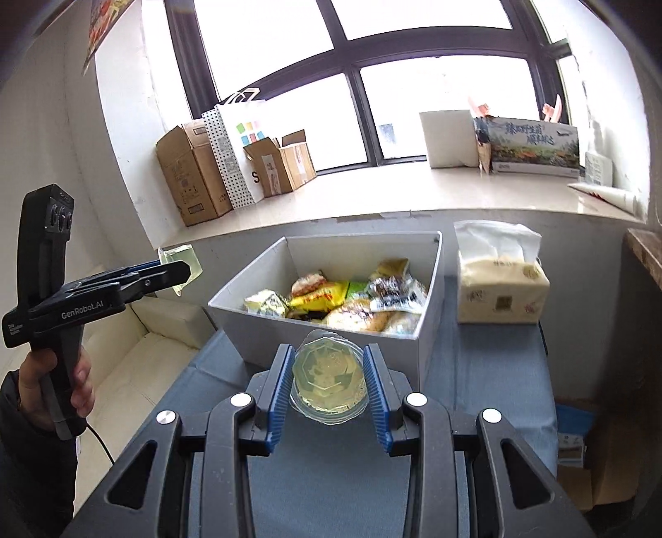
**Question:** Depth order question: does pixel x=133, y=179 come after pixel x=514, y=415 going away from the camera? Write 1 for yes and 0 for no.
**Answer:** 1

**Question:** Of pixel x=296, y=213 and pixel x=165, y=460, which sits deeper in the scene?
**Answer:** Pixel x=296, y=213 sits farther back.

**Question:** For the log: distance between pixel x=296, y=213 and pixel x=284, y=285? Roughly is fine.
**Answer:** The distance is about 0.19 m.

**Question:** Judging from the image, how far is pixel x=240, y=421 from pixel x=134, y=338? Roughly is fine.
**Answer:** Roughly 1.42 m in a straight line.

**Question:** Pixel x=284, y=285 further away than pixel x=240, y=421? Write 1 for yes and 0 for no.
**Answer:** 1

